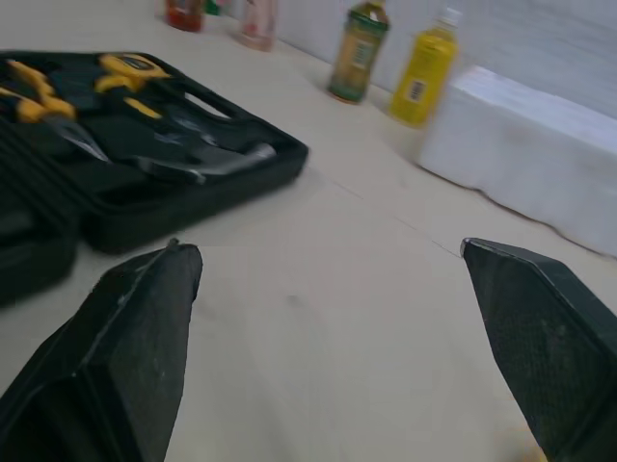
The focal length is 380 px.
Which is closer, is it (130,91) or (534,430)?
(534,430)

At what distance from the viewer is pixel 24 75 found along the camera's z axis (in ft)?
0.942

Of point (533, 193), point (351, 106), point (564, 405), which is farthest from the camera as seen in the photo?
point (351, 106)

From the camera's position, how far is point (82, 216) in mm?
188

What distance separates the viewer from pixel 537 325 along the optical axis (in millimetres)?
68

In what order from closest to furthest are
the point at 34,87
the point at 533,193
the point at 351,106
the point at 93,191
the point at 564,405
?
the point at 564,405 < the point at 93,191 < the point at 34,87 < the point at 533,193 < the point at 351,106

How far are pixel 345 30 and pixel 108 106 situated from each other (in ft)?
1.136

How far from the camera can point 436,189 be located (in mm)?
387

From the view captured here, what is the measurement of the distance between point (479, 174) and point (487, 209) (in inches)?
1.59

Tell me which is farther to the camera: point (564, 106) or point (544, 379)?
point (564, 106)

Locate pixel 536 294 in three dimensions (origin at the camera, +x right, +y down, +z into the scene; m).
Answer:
(0.042, 0.011, 0.069)

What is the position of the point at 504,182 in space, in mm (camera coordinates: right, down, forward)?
(204, -54, 392)

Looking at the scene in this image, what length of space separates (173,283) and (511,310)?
7.1 cm

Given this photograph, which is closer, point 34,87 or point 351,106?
point 34,87

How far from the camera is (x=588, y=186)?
36.1cm

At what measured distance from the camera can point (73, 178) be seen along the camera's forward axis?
0.207 meters

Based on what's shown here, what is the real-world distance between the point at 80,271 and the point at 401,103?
469 millimetres

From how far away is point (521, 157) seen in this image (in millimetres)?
376

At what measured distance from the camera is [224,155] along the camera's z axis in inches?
10.71

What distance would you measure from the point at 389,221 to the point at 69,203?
0.720 ft

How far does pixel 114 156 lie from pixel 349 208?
0.564 feet

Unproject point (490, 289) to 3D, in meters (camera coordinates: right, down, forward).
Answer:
(0.041, 0.013, 0.086)

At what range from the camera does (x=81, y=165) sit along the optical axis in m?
0.220
